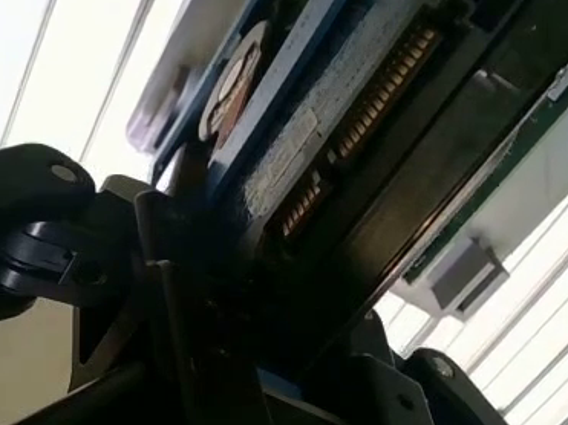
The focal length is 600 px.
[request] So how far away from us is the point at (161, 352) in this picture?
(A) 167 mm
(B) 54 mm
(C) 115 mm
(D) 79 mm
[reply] (D) 79 mm
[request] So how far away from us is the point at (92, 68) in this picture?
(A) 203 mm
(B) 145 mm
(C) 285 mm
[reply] (C) 285 mm
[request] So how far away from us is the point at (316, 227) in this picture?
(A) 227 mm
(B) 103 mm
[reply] (B) 103 mm
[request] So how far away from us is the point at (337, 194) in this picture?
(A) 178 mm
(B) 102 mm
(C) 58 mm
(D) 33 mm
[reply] (B) 102 mm
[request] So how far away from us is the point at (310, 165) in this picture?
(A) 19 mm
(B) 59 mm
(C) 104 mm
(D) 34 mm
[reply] (C) 104 mm
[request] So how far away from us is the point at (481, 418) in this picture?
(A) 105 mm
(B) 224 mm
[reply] (A) 105 mm
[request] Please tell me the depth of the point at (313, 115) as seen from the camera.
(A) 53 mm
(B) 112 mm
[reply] (B) 112 mm
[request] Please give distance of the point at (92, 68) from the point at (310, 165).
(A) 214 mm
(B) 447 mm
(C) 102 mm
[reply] (A) 214 mm
